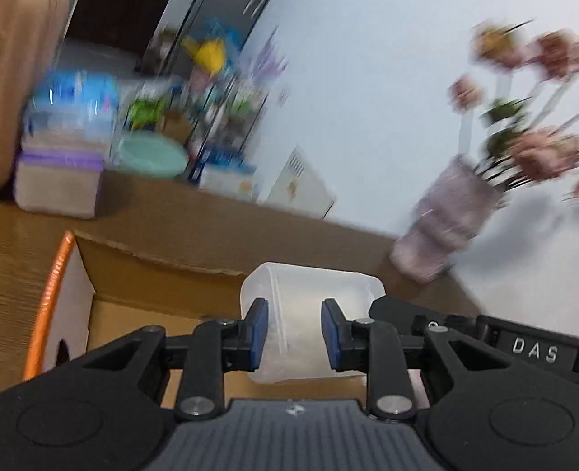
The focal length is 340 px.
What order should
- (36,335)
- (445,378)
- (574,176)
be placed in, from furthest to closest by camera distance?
(574,176), (36,335), (445,378)

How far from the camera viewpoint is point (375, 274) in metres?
0.562

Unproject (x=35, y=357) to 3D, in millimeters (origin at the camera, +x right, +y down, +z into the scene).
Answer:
(-138, 67, 135)

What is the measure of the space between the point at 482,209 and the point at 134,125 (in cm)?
217.8

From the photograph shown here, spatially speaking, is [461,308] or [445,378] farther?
[461,308]

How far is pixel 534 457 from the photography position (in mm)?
36

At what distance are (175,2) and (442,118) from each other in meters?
3.979

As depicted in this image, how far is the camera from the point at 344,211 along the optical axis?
46.55 inches

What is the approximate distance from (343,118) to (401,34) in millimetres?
413

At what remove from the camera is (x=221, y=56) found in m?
2.115

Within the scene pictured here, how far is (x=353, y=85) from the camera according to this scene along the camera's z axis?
1241mm

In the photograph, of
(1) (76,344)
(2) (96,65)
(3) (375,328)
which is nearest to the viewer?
(3) (375,328)

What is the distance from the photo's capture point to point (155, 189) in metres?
0.438

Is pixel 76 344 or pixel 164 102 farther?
pixel 164 102

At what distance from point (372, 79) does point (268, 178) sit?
741 mm

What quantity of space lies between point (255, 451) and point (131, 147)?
6.395ft

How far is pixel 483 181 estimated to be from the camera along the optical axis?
50.5cm

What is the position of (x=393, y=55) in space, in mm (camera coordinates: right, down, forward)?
(382, -664, 1079)

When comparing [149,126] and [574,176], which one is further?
[149,126]

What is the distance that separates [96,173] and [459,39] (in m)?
1.056

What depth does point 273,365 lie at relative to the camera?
0.452ft

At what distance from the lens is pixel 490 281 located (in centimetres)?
67.9

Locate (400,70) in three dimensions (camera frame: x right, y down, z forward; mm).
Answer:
(391, -578, 1041)
